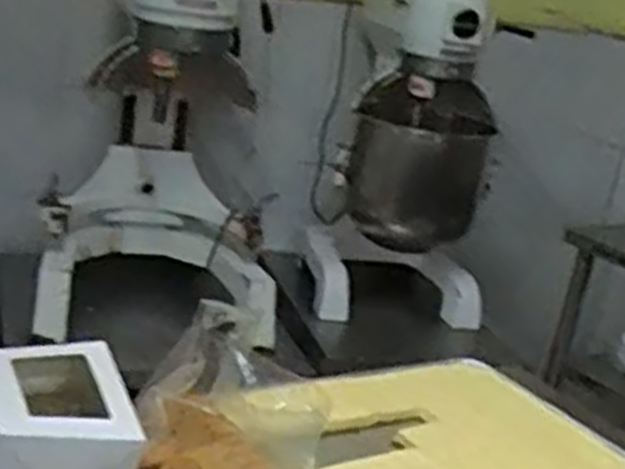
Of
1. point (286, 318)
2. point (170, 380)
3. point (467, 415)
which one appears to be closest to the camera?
point (170, 380)

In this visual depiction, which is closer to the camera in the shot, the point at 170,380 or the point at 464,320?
the point at 170,380

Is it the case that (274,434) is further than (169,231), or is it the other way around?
(169,231)

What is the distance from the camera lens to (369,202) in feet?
8.500

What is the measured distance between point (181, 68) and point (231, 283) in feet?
1.771

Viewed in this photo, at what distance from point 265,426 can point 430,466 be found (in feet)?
0.809

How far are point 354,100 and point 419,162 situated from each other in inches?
9.30

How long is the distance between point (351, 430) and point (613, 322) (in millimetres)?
1493

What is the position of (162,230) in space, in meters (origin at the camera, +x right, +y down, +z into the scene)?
(-0.399, -0.011, 2.533)

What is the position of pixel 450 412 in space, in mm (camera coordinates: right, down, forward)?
(167, 218, 1215)

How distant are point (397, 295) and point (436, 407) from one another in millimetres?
1506

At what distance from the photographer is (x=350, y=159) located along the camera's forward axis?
8.437 feet

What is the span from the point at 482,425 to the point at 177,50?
133.7 centimetres

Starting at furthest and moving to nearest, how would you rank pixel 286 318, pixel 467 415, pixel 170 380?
pixel 286 318
pixel 467 415
pixel 170 380

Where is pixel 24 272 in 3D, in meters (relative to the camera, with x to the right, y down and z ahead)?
(-0.745, 0.098, 2.436)

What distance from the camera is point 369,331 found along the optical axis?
2.542 m

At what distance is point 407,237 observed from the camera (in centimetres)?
257.4

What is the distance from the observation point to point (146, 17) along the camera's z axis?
206.6 centimetres

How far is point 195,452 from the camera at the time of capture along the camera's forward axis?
2.969 ft

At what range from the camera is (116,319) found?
233.1cm

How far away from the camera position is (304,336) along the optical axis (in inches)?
94.17

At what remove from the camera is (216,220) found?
2598 millimetres

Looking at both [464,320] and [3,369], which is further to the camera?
[464,320]
